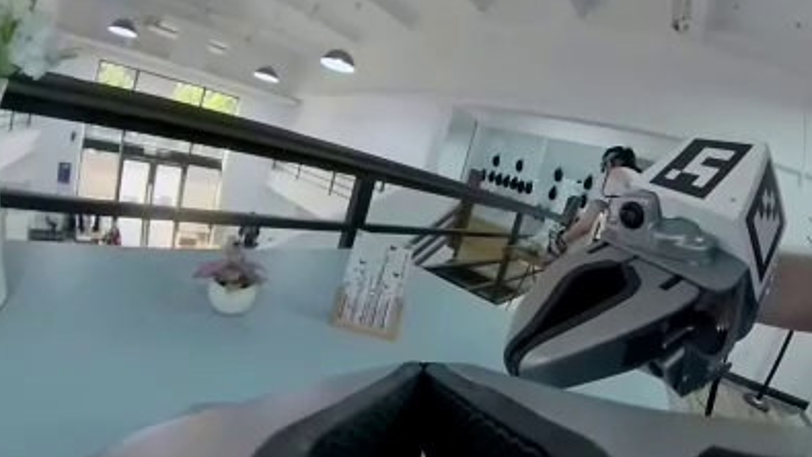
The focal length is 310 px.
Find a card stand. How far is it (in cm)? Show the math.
Position in the image: (373, 289)
Endpoints: (343, 277), (406, 294)
Span in pixels = √((406 − 343)² + (294 − 277)²) = 65 px
Actual span ≈ 9.9 cm
Distance = focal length × actual span ÷ span in pixels = 310 × 9.9 ÷ 65 = 47.2 cm
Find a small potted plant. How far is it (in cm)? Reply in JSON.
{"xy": [233, 285], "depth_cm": 34.6}
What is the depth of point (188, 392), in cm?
22.2
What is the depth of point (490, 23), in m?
4.199
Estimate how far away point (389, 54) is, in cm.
513.5
